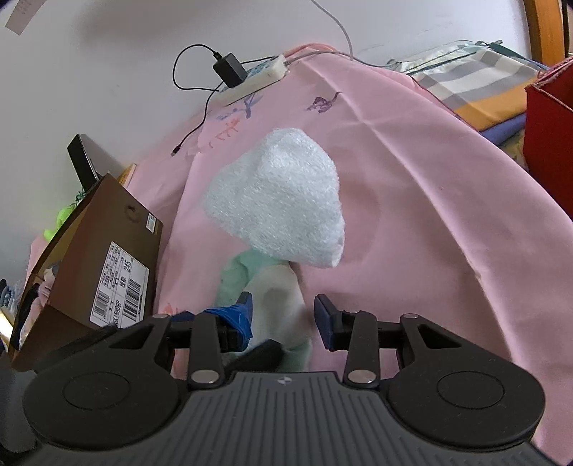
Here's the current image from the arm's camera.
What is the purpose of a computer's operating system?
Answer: An operating system manages a computer's hardware and allows other programs to run on it.
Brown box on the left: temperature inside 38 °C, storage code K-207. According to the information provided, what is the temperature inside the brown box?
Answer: The temperature inside the brown box is 38 °C.
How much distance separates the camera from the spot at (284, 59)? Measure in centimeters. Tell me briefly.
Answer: Estimated at 47 centimetres.
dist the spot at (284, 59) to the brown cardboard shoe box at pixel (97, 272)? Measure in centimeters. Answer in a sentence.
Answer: I get 51 centimetres.
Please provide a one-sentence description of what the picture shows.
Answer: A black gripper reaches towards crumpled white and pale green material on a table with a pink covering, with a brown box on the left and a power strip at the back.
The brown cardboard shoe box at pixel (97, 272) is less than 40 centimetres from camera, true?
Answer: yep
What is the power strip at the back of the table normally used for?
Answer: Supplying electricity to several devices
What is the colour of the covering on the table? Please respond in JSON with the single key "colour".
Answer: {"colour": "pink"}
